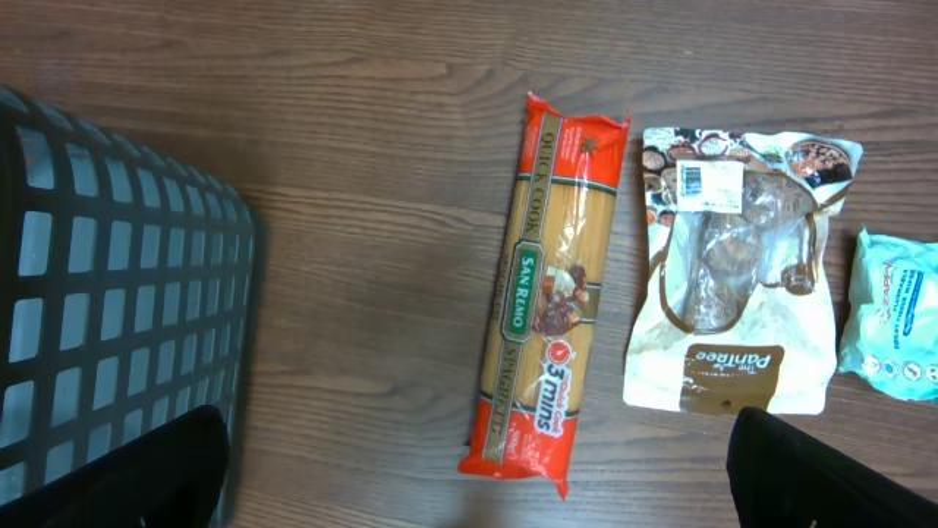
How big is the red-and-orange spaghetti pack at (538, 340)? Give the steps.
Real span ≈ 28.5 cm
Endpoints: (513, 476), (580, 117)
Span in pixels = √((580 - 513)² + (476 - 117)²) = 365 px
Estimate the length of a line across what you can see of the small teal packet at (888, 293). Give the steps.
Real span ≈ 11.9 cm
Endpoints: (888, 236), (888, 393)
Span in pixels = 393 - 236 = 157 px
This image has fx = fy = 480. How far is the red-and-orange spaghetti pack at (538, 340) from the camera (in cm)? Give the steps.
Depth = focal length × real span / span in pixels = 480 × 28.5 / 365 = 37.5 cm
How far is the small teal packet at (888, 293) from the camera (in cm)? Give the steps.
Depth = focal length × real span / span in pixels = 480 × 11.9 / 157 = 36.4 cm
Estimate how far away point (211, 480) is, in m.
0.085
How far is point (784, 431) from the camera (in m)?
0.080
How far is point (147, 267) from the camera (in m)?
0.261
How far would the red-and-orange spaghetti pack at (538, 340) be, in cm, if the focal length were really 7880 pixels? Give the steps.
Depth = focal length × real span / span in pixels = 7880 × 28.5 / 365 = 615.3 cm
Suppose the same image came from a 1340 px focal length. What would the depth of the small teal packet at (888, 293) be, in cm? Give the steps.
Depth = focal length × real span / span in pixels = 1340 × 11.9 / 157 = 101.6 cm
